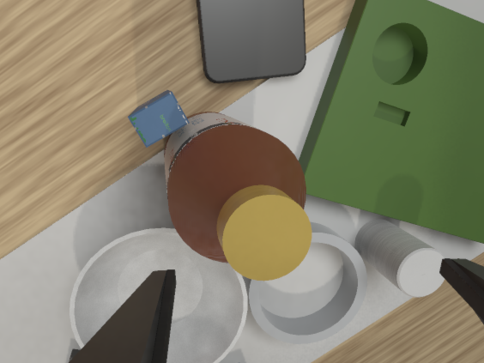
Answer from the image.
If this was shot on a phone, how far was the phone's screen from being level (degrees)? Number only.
18
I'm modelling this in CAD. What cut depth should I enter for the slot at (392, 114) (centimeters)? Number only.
0.6
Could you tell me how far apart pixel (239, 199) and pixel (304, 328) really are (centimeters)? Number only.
22.0
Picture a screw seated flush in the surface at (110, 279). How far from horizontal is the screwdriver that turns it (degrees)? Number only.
49
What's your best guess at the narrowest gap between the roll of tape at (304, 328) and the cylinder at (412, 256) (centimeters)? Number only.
0.5
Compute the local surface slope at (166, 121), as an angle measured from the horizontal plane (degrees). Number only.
0
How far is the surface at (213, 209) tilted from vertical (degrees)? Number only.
30
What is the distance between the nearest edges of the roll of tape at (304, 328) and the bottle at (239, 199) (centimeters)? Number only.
4.5
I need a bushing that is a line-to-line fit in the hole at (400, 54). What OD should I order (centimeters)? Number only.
3.9
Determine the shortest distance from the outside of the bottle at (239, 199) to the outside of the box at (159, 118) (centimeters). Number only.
0.6
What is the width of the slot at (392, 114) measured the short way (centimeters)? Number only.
1.1
